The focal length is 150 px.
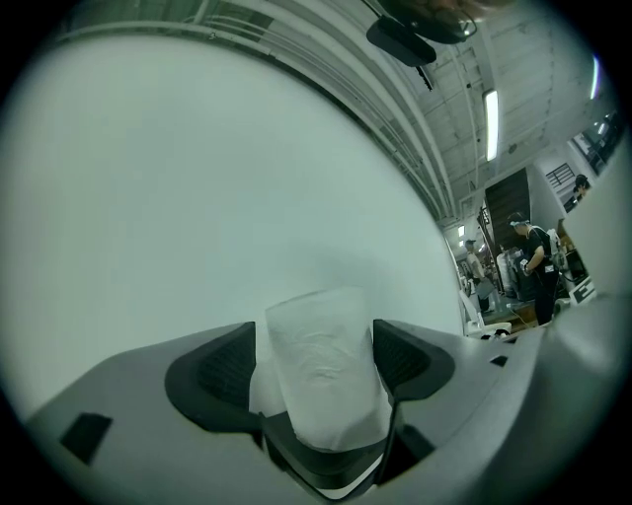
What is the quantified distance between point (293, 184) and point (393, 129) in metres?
1.735

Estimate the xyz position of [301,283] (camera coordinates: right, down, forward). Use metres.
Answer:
(-0.019, 0.040, 0.178)

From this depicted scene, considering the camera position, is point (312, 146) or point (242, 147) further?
point (312, 146)

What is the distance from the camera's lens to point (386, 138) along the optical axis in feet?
3.887

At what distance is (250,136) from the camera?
207mm

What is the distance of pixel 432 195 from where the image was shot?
2.148 meters

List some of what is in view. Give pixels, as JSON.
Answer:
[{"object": "roll", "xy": [321, 375]}]

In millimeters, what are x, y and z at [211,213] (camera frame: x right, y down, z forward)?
(-112, -40, 137)

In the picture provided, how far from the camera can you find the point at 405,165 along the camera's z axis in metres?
1.487

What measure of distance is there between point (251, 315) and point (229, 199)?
0.131 meters

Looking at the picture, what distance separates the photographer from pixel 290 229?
19.7cm

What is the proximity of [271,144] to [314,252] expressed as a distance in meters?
0.215

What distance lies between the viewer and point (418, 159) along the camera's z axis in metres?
1.532

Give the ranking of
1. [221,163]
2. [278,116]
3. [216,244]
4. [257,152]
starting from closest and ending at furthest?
1. [216,244]
2. [221,163]
3. [257,152]
4. [278,116]

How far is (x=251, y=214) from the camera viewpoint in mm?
167

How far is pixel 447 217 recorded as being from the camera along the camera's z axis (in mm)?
2956

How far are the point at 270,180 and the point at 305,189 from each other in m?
0.065

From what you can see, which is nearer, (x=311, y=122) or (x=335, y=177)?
(x=335, y=177)
